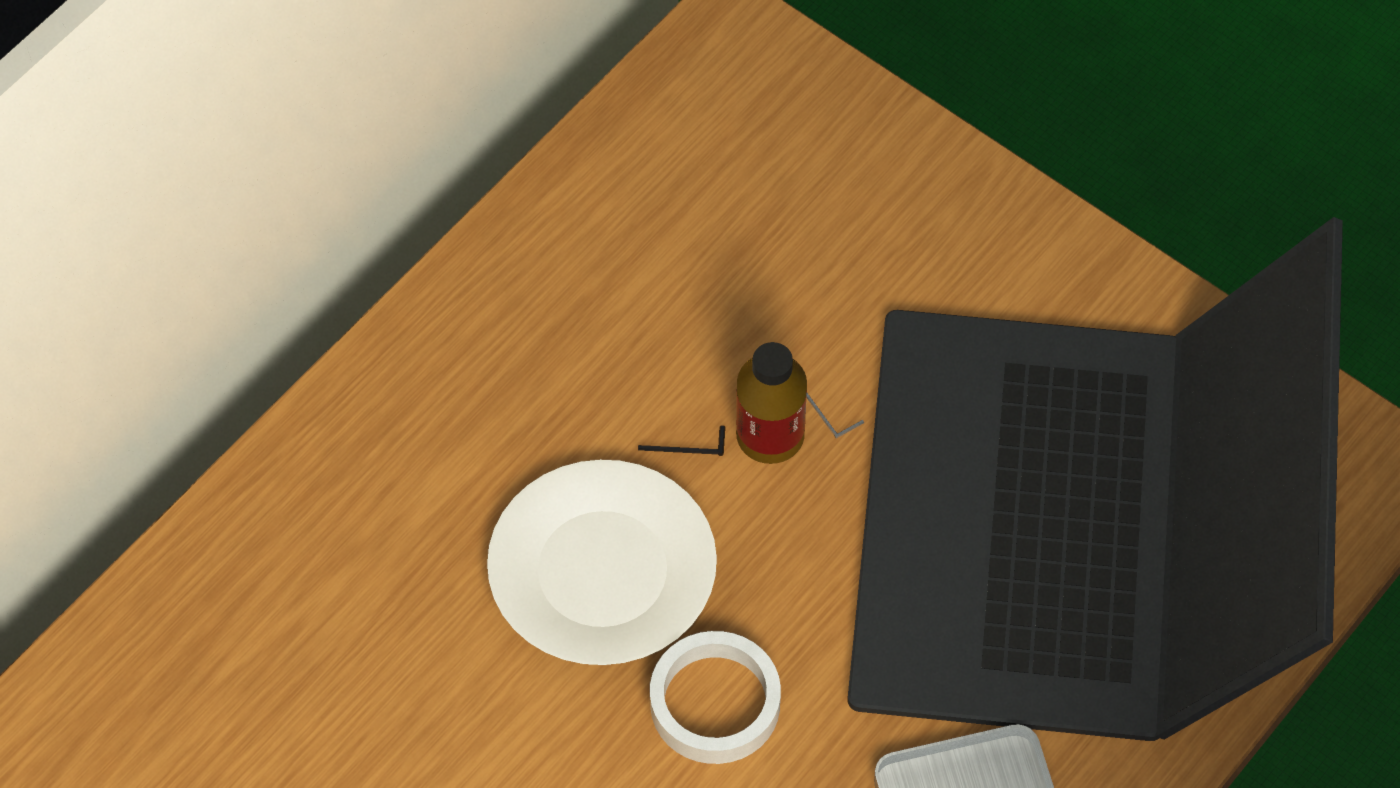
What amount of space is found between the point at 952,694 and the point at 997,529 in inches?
5.59

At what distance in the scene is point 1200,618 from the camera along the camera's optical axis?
8.236ft

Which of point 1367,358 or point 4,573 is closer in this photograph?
point 4,573

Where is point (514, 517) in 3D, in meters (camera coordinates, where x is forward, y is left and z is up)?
(2.604, 0.141, -0.094)

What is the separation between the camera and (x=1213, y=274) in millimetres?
3738

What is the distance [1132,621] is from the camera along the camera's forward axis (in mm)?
2562

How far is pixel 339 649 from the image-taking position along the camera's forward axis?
2567 millimetres

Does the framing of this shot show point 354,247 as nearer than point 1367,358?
Yes

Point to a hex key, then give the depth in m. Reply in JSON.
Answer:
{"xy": [690, 450], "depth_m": 2.645}

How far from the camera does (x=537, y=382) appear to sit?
2.68 metres

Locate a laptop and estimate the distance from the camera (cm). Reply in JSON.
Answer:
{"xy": [1103, 511], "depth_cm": 260.7}

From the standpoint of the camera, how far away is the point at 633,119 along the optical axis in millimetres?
2800

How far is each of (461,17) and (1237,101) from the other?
1.41m

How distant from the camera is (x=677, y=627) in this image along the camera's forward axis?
255.7 cm

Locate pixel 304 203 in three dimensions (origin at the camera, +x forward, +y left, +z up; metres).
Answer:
(2.648, 0.306, 0.147)

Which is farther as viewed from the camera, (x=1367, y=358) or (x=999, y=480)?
(x=1367, y=358)

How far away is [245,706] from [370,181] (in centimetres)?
44.4

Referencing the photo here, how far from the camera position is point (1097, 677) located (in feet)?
8.33

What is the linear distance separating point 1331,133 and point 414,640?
1.63m
